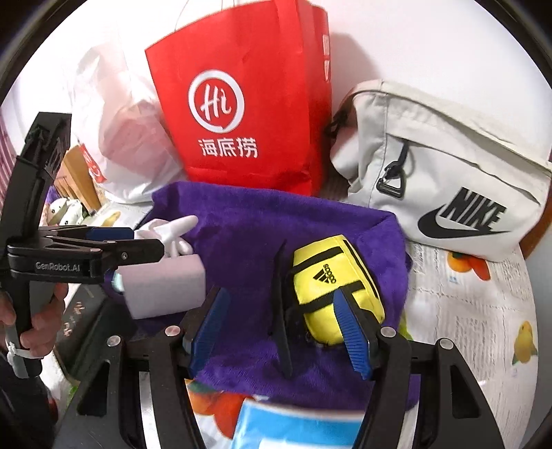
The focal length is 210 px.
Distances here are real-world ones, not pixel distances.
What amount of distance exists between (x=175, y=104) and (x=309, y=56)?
188 millimetres

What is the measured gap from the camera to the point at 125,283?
13.8 cm

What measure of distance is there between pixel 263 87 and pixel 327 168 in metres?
0.164

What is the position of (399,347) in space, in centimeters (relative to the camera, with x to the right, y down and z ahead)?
(4.4, 4.2, 6.2)

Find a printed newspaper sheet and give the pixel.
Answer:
(476, 311)

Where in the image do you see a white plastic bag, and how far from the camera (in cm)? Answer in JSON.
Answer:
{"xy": [120, 138], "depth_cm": 24.2}

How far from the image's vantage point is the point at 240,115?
21.5 cm

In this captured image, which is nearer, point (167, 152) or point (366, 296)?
point (366, 296)

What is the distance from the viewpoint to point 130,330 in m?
0.177

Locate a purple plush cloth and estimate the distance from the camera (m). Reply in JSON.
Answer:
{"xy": [262, 235], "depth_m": 0.263}

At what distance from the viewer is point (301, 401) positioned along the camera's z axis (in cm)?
11.8

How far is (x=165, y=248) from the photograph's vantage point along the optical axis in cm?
23.0

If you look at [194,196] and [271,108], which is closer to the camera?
[271,108]

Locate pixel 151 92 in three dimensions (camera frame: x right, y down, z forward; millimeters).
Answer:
(-276, -305, 319)

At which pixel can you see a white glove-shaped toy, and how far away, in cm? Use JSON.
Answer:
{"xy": [172, 230], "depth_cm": 23.6}

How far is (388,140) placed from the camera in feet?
0.625

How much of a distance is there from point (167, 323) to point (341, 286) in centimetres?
16.2

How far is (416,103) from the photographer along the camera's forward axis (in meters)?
0.149

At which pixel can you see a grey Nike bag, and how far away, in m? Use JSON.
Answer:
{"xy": [445, 187], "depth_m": 0.168}

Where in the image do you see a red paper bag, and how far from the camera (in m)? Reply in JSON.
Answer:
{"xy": [248, 104], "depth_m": 0.201}

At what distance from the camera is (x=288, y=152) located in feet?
0.761

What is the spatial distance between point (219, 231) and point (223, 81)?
0.619ft

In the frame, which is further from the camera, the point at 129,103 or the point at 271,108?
the point at 129,103
